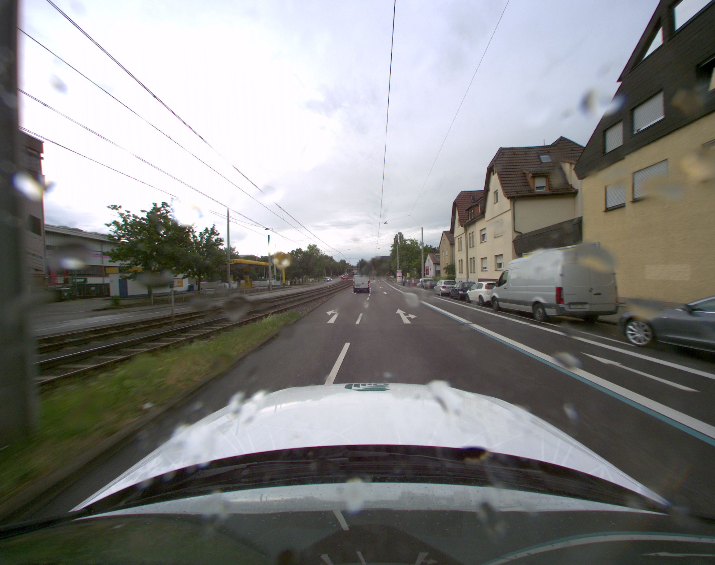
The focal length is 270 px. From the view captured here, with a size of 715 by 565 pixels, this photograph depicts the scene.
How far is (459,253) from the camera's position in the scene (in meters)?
38.4

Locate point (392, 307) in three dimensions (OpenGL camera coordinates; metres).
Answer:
(2.02, -1.40, -15.41)

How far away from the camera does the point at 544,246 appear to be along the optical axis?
731 inches

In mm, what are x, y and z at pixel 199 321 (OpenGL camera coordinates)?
(-6993, -1681, -12082)

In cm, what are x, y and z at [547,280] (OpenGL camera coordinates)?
(687, 9, -957)

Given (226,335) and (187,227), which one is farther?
(187,227)

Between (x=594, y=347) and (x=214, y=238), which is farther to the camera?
(x=214, y=238)

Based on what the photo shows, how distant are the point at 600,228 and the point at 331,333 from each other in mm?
15295

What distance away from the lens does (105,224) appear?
895 inches

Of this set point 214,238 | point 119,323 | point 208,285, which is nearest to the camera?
point 119,323

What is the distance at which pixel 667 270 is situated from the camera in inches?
406

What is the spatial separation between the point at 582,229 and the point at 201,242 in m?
34.6

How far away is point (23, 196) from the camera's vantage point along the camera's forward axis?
8.44 ft

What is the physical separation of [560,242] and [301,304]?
1732cm

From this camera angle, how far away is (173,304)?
10074mm

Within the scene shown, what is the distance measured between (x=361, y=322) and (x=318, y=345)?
340cm

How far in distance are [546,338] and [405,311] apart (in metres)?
6.95

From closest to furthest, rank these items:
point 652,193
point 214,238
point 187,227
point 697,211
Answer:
point 697,211 < point 652,193 < point 187,227 < point 214,238

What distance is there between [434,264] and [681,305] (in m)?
75.7

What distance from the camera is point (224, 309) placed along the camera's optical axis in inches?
694

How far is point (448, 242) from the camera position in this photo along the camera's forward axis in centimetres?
5414

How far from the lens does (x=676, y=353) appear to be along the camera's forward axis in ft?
17.8

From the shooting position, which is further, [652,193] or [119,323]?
[119,323]
